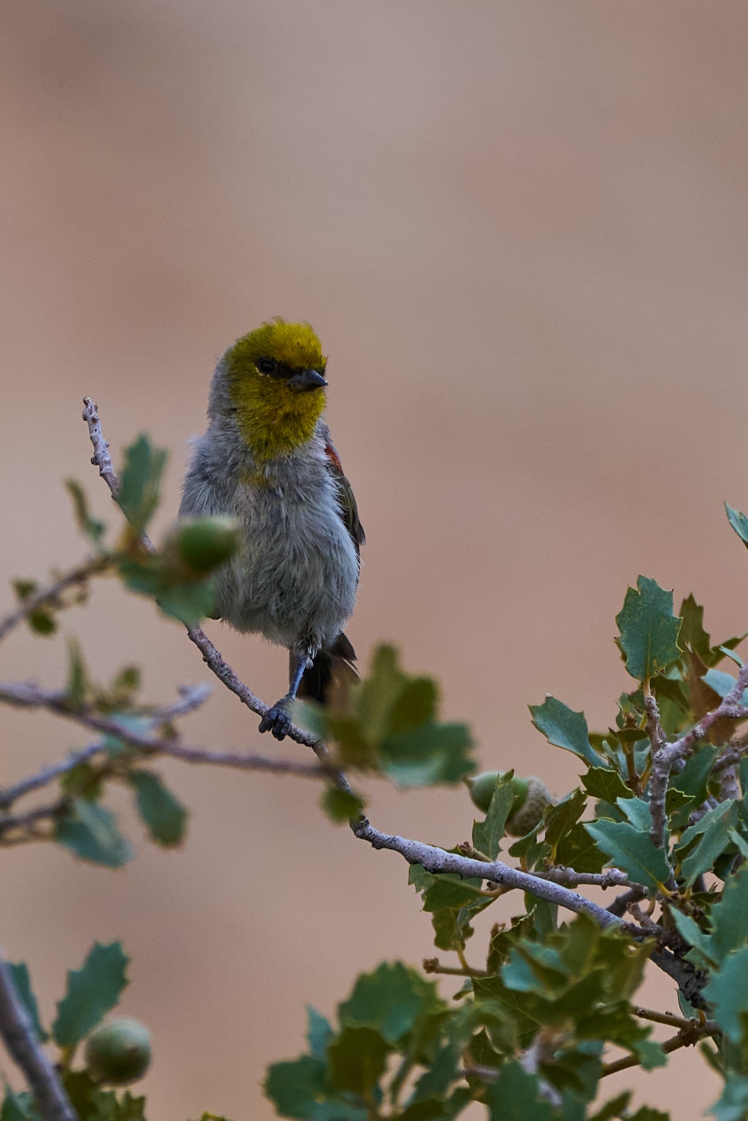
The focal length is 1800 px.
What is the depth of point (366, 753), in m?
0.144
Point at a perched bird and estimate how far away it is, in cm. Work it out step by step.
Pixel: (280, 507)
Opposite edges: (257, 328), (284, 735)
Apparent span = √((284 − 257)² + (735 − 328)²) = 408 px
Physical span ≈ 8.0 cm
Distance from the camera = focal length × physical span / apparent span = 1800 × 8.0 / 408 = 35.3 cm
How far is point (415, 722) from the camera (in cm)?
14.5
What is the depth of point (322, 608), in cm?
36.0
